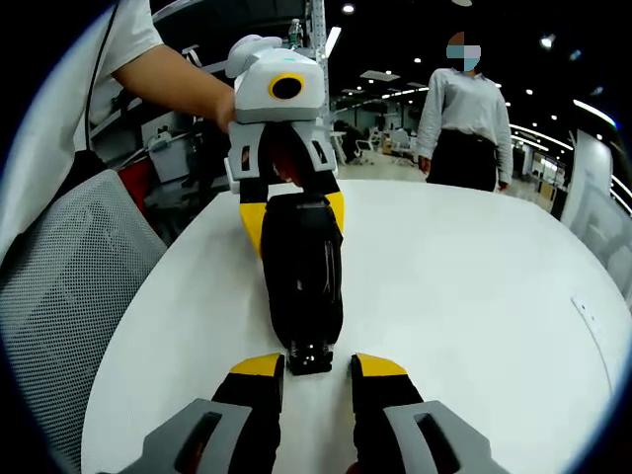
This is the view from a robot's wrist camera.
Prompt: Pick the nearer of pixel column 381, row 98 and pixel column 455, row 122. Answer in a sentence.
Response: Pixel column 455, row 122 is closest.

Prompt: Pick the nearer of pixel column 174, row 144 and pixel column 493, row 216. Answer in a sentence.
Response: Pixel column 493, row 216 is closest.

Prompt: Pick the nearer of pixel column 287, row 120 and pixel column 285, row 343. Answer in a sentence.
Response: Pixel column 285, row 343 is closest.

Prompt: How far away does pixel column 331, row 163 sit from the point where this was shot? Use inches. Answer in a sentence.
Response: I'd say 7.0 inches.

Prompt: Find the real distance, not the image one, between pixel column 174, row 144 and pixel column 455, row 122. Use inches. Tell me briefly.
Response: roughly 63.3 inches

